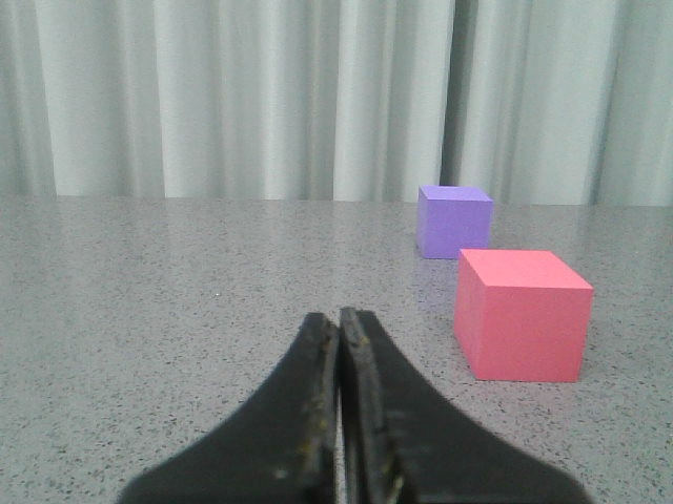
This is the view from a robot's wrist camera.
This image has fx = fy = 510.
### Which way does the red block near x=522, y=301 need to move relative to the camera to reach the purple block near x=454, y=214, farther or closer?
farther

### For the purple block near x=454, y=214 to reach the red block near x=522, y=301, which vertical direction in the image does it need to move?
down

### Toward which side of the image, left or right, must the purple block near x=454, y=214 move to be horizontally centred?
left

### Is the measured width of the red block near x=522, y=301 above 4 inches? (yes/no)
No.

